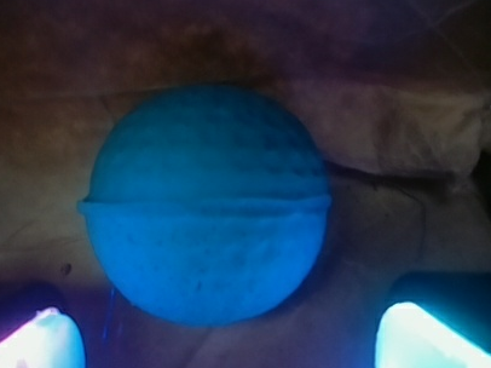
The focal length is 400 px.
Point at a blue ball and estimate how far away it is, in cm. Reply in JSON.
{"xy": [203, 201], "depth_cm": 5.7}
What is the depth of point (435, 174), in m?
0.072
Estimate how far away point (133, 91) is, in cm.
7.6
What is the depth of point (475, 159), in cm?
6.6
